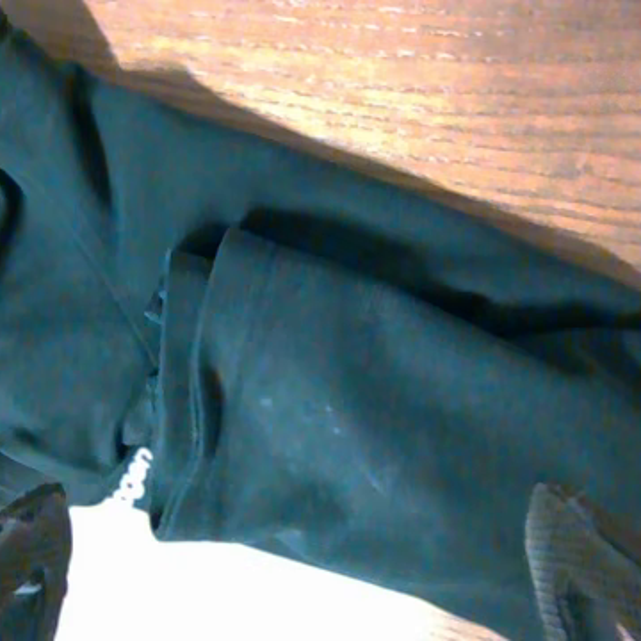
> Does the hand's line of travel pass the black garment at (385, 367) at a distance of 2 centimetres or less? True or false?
false
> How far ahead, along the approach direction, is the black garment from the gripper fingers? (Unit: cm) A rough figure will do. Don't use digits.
eleven centimetres
